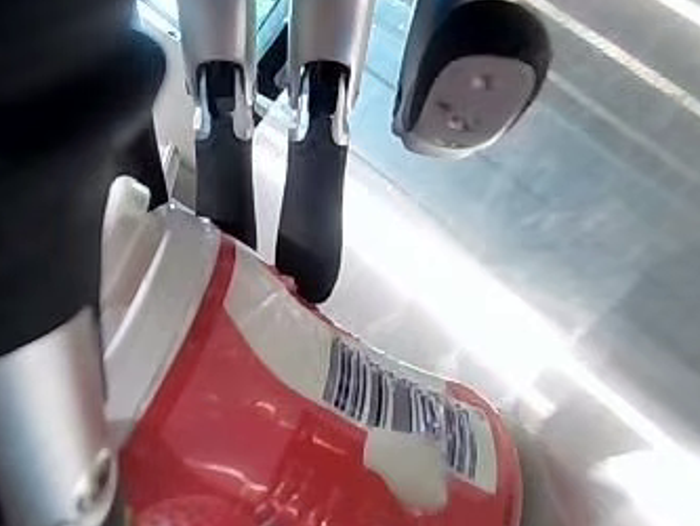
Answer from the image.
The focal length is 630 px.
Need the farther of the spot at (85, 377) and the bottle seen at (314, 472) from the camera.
Probably the bottle seen at (314, 472).
